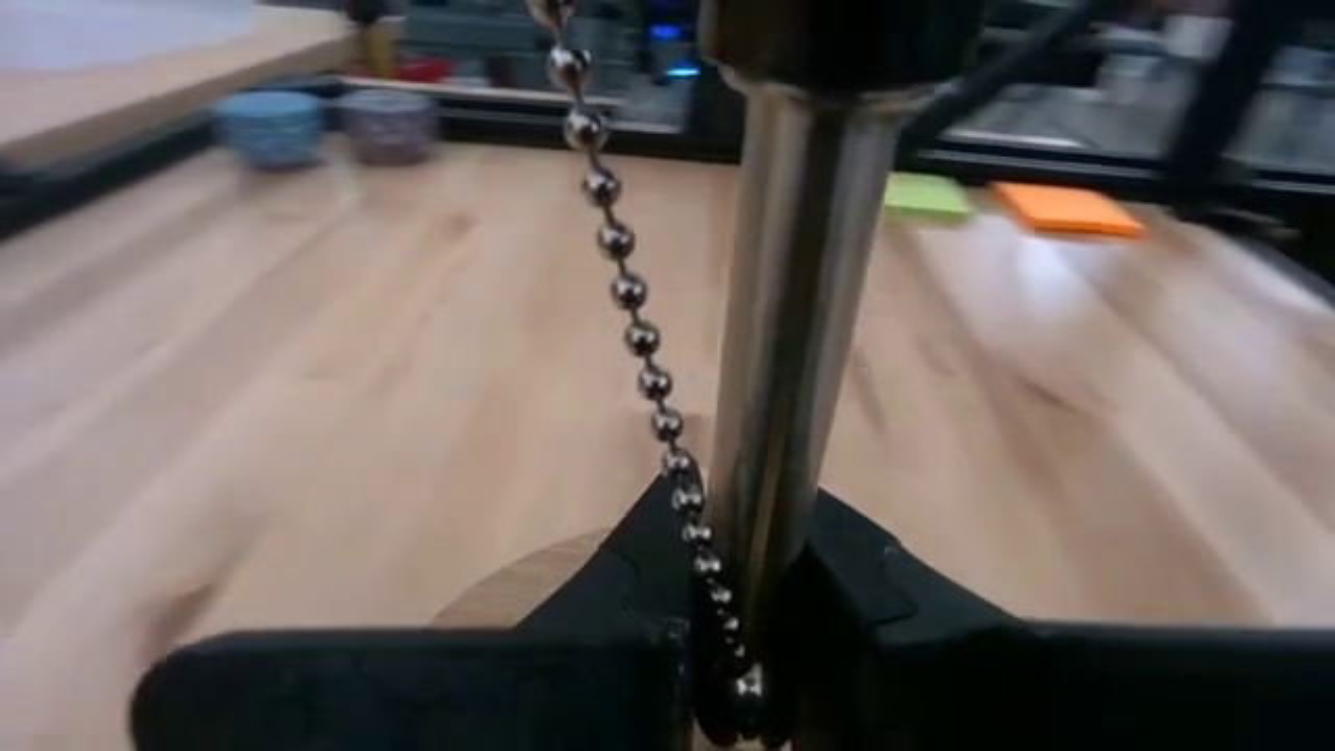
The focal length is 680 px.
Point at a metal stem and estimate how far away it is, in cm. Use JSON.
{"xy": [818, 155], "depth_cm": 5.2}
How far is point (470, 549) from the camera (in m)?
0.197
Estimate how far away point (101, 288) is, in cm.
28.4
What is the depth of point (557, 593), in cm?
6.3
